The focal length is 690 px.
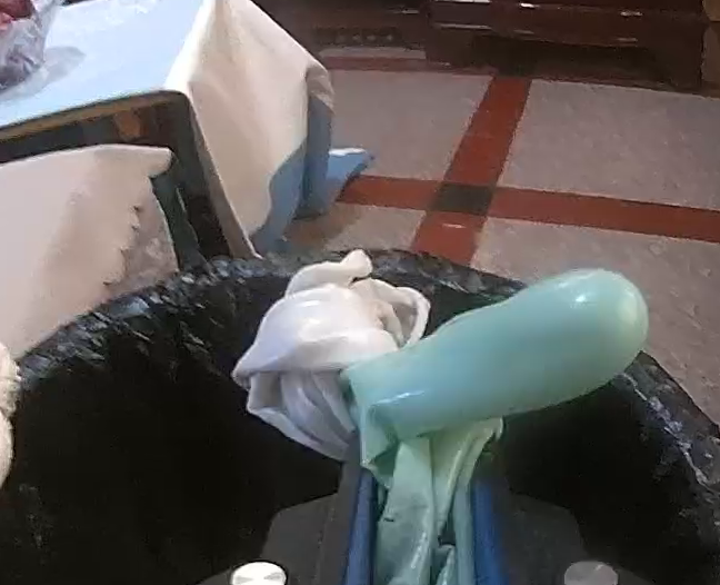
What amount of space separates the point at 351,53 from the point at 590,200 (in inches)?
44.44

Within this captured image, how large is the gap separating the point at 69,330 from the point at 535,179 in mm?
1228

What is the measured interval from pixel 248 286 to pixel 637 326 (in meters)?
0.255

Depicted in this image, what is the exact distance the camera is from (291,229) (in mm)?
1343

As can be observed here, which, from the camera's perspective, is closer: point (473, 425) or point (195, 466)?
point (473, 425)

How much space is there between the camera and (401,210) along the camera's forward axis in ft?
4.449

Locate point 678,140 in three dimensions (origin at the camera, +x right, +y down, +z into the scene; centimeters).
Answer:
(75.8, -36.4, 148.1)

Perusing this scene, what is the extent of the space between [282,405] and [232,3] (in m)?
1.041

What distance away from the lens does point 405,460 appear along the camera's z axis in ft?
0.363

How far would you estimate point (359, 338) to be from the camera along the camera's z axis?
13.5 centimetres

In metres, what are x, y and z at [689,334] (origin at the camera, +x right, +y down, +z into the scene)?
(0.518, 0.068, 0.989)

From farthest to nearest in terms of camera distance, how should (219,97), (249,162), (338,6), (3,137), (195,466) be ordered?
(338,6) → (249,162) → (219,97) → (3,137) → (195,466)

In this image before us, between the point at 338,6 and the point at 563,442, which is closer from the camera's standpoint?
the point at 563,442

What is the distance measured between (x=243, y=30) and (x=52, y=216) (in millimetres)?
670

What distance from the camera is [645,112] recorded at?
1611 millimetres

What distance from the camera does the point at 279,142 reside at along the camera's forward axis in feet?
3.717

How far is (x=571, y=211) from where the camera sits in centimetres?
129.1

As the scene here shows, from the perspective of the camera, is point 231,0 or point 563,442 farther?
point 231,0

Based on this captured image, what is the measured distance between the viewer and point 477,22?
183.5 centimetres

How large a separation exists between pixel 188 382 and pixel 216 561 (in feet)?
0.431

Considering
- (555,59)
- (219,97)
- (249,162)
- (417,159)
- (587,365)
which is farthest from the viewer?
(555,59)

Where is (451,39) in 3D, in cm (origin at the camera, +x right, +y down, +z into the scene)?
(26.3, -74.7, 190.9)

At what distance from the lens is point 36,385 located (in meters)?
0.289
